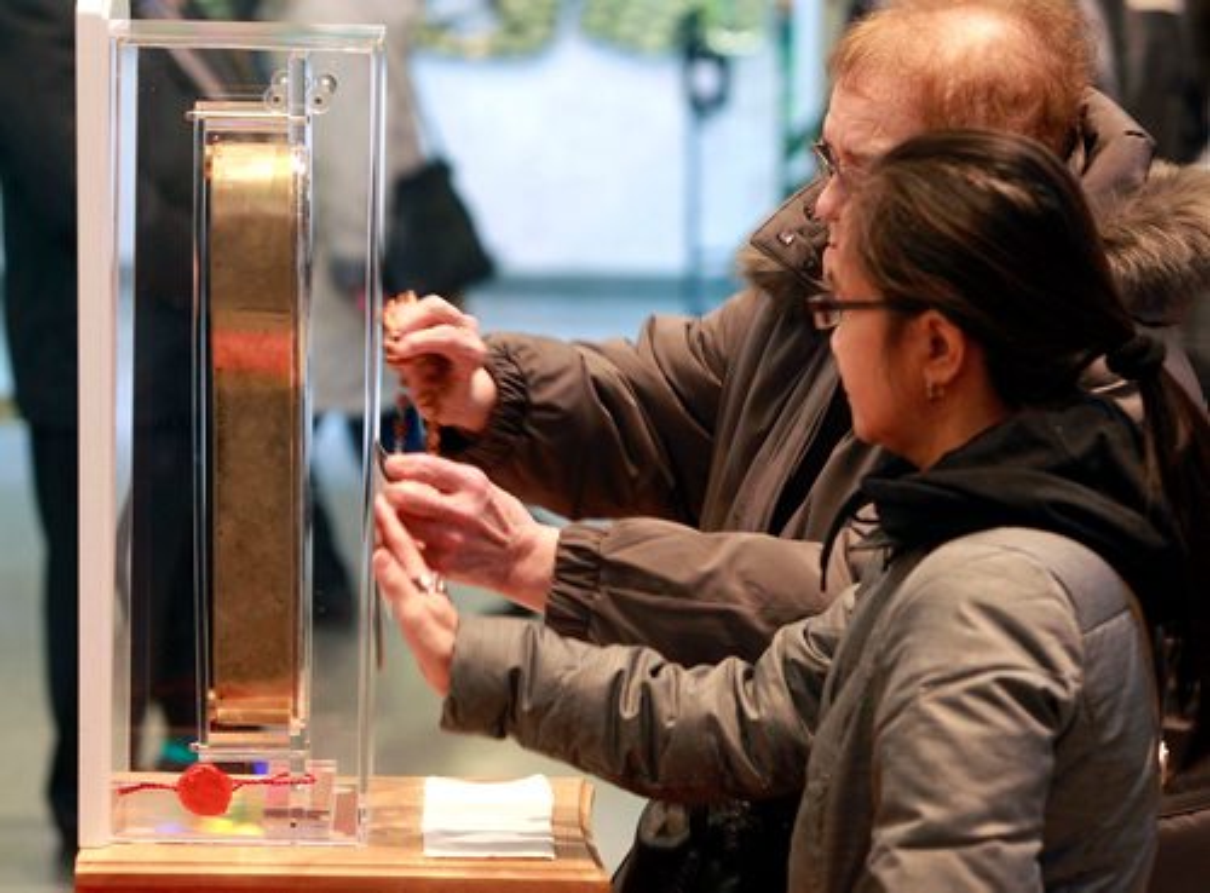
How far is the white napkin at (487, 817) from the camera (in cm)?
264.6
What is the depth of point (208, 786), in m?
2.63
